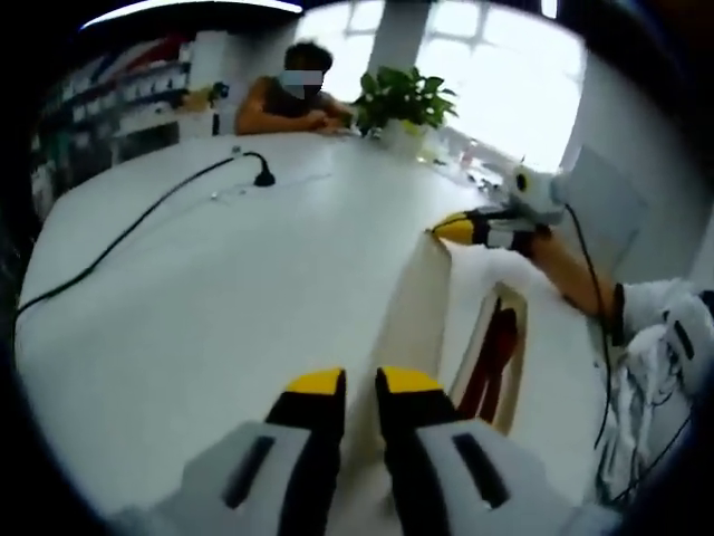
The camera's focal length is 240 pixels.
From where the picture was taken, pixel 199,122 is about 160.9 centimetres away.
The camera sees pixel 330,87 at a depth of 257.9 centimetres.
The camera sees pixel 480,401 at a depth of 14.4 centimetres.
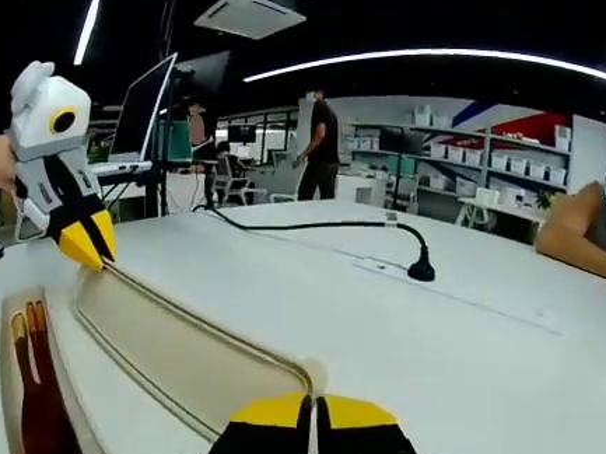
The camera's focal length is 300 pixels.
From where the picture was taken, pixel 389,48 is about 338.5 centimetres away.
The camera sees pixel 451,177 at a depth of 441.4 centimetres.
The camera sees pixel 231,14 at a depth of 259.8 centimetres.
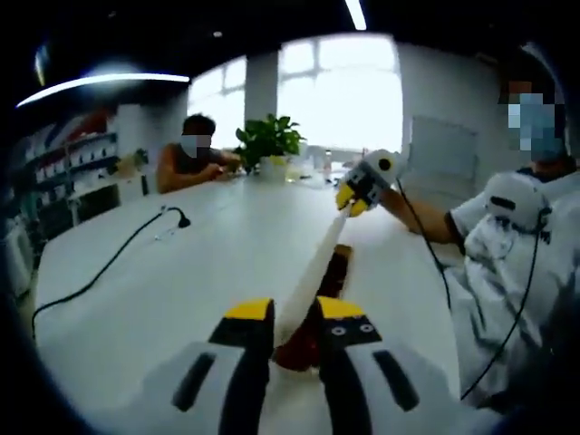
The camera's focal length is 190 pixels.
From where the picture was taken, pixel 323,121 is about 242.3 centimetres away.
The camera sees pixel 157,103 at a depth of 292.2 centimetres.
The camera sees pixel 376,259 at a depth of 32.6 centimetres.
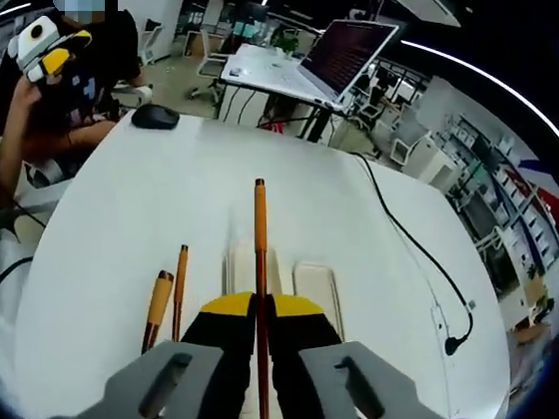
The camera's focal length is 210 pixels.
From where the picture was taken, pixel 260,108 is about 174.0 centimetres away.
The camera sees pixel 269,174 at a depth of 35.0 centimetres.
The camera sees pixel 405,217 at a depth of 43.7 centimetres.
